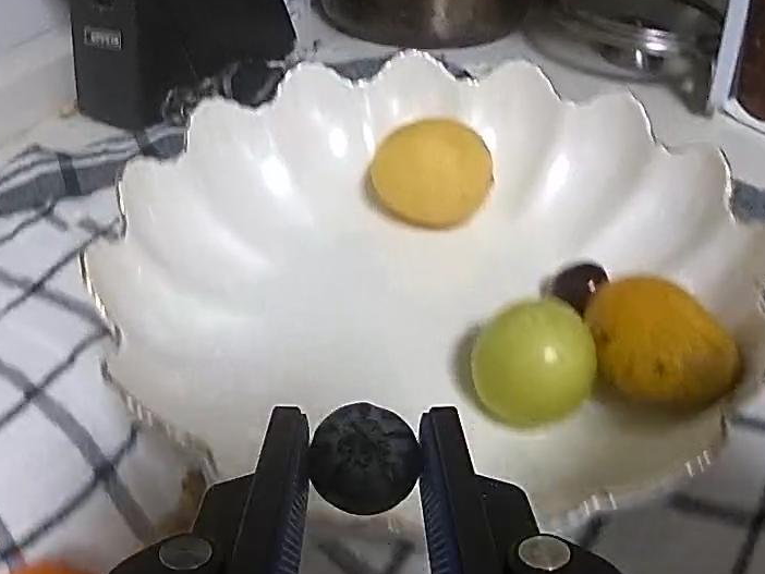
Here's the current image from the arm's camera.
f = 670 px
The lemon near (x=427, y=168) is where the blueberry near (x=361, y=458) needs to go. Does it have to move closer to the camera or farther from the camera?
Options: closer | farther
farther
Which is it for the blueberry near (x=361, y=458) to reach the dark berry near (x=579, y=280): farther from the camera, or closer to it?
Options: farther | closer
farther
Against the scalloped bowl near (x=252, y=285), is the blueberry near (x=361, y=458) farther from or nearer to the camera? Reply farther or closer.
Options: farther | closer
closer
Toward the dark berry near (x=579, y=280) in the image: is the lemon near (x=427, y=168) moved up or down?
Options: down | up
down
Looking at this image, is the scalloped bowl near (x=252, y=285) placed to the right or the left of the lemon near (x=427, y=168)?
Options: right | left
left
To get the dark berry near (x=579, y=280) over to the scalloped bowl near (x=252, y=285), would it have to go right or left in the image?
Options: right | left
left
